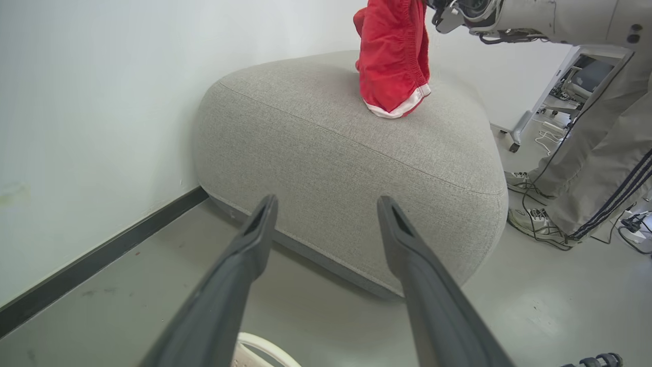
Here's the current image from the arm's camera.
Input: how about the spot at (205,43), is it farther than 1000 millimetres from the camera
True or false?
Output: false
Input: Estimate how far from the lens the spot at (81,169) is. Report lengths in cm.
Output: approx. 34.9 centimetres
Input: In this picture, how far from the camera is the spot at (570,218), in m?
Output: approx. 0.727 metres
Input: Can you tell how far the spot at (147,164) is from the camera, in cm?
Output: approx. 44.8 centimetres
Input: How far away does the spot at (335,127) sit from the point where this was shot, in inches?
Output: approx. 14.9 inches
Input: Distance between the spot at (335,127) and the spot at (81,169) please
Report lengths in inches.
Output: approx. 15.0 inches
